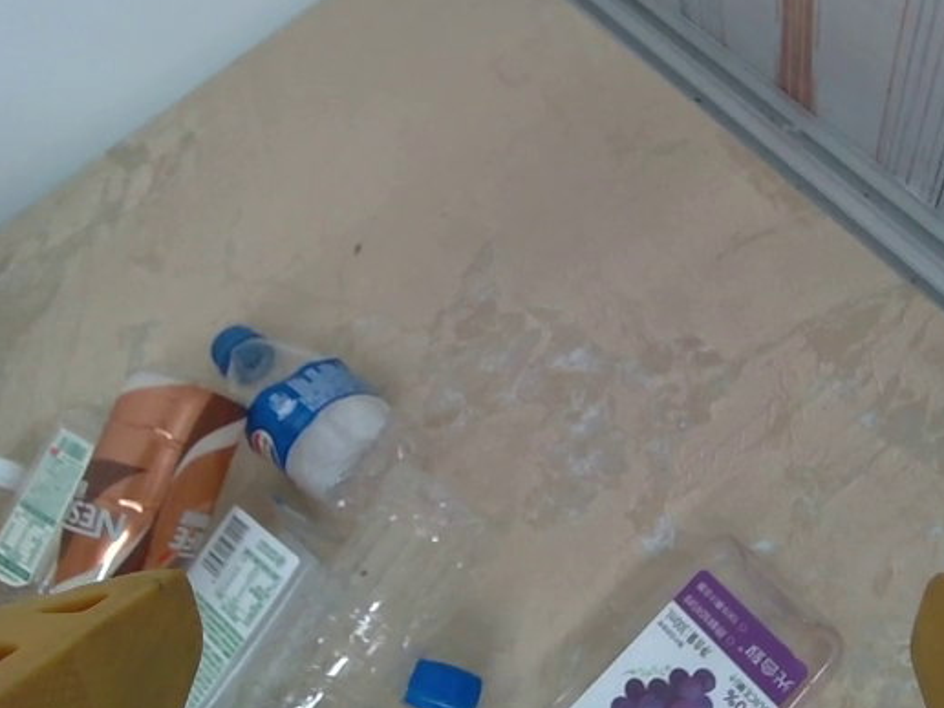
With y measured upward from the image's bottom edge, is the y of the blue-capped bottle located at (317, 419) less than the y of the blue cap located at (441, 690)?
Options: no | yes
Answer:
no
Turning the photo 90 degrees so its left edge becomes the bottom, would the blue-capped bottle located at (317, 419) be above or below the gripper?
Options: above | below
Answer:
below
